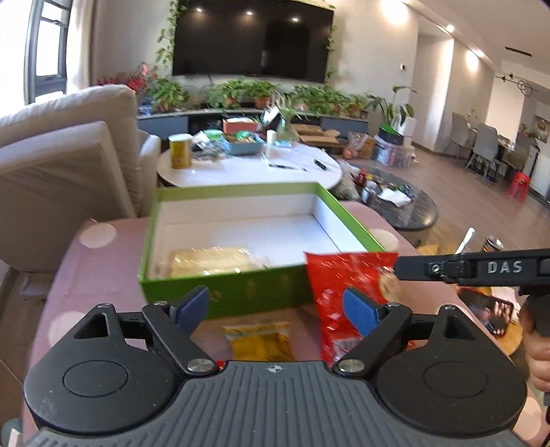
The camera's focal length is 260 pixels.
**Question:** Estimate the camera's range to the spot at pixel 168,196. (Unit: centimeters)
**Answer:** about 37.5cm

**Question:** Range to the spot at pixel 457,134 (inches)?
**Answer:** about 129.1in

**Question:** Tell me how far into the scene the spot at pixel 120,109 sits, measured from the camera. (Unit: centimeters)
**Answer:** about 42.0cm

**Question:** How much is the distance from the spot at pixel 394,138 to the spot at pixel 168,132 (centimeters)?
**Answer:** about 225.6cm

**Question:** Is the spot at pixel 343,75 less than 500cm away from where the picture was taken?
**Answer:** yes

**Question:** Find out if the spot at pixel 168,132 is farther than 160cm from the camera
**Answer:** yes

